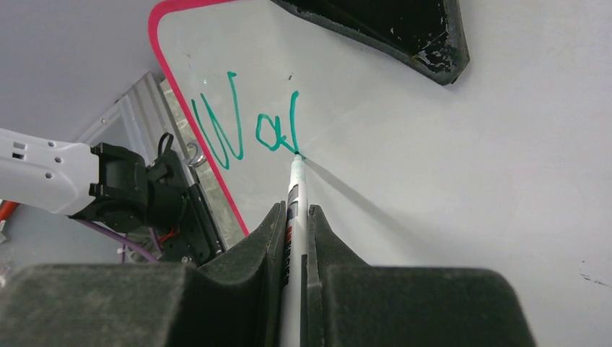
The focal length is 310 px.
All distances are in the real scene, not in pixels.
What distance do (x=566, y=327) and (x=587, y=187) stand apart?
0.353 feet

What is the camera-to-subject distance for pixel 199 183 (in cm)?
46.8

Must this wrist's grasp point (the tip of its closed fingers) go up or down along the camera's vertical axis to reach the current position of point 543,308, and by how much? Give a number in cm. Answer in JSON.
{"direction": "down", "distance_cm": 6.3}

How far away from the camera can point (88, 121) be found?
0.610m

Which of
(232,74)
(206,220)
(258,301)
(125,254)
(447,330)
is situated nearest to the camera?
(447,330)

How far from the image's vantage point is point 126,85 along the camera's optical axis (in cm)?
59.3

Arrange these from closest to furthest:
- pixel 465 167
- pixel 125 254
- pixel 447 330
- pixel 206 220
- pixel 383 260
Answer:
1. pixel 447 330
2. pixel 465 167
3. pixel 383 260
4. pixel 206 220
5. pixel 125 254

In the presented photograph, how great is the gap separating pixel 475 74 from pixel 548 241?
10.1 cm

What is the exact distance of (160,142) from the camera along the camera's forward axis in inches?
19.24

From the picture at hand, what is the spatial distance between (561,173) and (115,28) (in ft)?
2.022

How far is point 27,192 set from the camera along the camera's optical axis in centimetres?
28.1

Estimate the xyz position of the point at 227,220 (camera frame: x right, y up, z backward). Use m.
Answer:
(-0.115, -0.066, -0.428)

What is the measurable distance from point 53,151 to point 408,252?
0.330 m

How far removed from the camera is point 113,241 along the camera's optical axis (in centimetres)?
49.4

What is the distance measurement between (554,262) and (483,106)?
104mm

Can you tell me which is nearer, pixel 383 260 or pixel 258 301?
pixel 258 301

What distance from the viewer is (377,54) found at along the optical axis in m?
0.133

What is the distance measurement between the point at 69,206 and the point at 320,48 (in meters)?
0.312

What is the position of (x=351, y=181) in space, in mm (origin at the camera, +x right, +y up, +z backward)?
(24, -5, -185)

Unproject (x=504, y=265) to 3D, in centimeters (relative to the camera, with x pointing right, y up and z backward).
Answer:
(11.1, -5.4, -17.9)

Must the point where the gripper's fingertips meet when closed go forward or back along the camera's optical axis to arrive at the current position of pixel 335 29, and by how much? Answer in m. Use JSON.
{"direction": "back", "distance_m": 0.029}

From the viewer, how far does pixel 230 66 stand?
0.550 feet

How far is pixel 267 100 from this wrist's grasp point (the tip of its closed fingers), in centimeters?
6.5

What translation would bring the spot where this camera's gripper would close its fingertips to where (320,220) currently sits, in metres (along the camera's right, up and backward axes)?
(0.009, 0.000, 0.028)

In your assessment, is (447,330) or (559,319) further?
(559,319)

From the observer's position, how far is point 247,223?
26.5 centimetres

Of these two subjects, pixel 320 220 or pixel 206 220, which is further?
pixel 206 220
